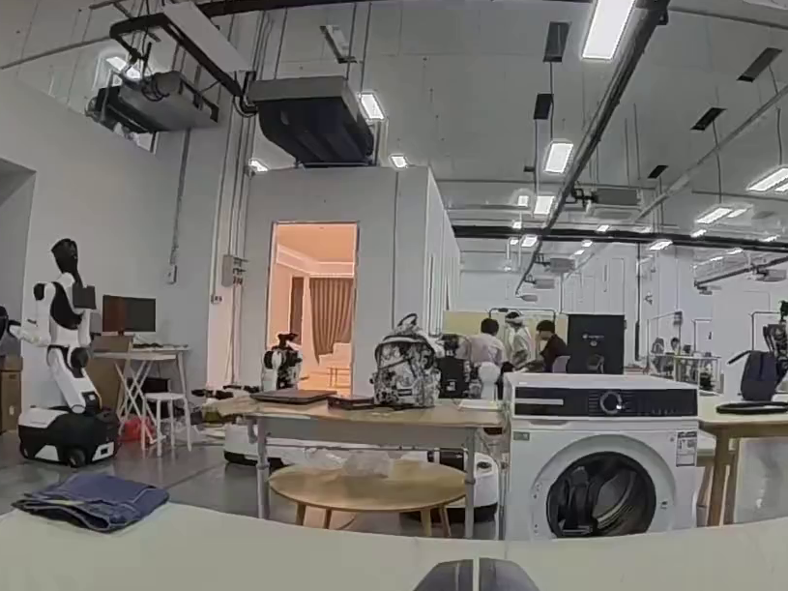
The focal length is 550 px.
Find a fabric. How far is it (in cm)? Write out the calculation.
Pixel: (333, 296)
Endpoints: (331, 278), (331, 352)
Size in the image = 352 - 278 = 74 px
True size ~ 95.6 cm
Distance from the camera = focal length * true size / size in the image = 550 * 95.6 / 74 = 710.5 cm
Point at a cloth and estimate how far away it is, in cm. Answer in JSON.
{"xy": [101, 502], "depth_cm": 92.7}
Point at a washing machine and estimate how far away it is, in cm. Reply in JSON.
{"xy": [597, 451], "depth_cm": 160.3}
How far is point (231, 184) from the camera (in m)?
6.257
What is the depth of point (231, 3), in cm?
391.0
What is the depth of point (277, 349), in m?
3.737
